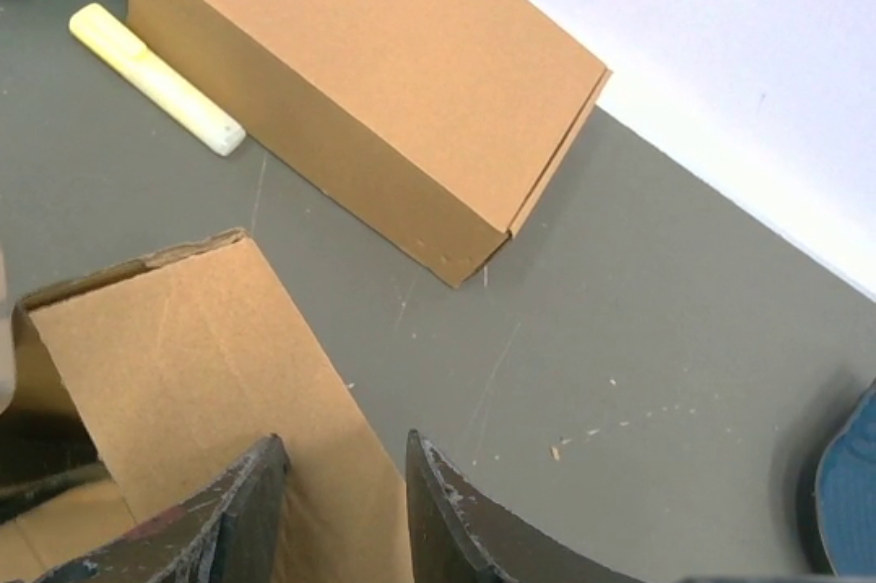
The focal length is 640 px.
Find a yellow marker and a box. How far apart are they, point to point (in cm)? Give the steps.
Yellow marker: at (112, 41), depth ≈ 36.5 cm
Box: at (415, 90), depth ≈ 36.7 cm
Gap in the image plane ≈ 17.7 cm
Depth gap = 36.7 - 36.5 = 0.2 cm
Distance = √(gap in the image plane² + depth gap²) = √(17.7² + 0.2²) = 17.7 cm
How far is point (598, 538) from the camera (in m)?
0.383
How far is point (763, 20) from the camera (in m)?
0.448
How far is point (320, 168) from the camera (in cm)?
38.4
